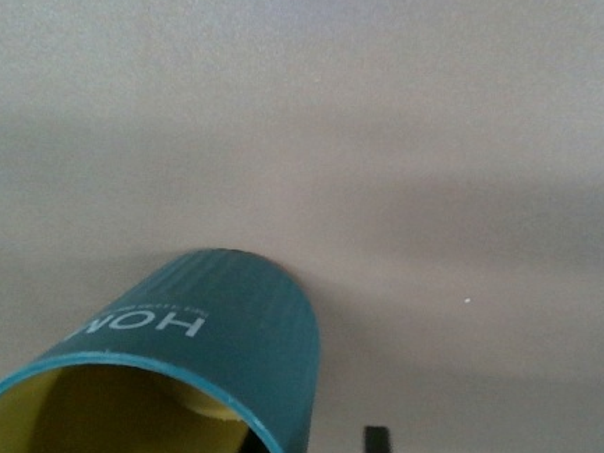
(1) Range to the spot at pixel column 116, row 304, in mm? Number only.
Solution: 160
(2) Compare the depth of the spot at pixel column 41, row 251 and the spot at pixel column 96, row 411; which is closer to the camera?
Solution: spot at pixel column 96, row 411
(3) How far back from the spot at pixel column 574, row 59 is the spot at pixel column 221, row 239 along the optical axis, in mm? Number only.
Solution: 32
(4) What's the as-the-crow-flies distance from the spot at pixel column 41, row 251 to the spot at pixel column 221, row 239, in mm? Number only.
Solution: 72
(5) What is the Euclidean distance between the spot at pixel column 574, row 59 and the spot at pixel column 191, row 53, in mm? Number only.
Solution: 131
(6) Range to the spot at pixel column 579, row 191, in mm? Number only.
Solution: 189
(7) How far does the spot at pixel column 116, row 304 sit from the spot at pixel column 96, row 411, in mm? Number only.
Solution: 54
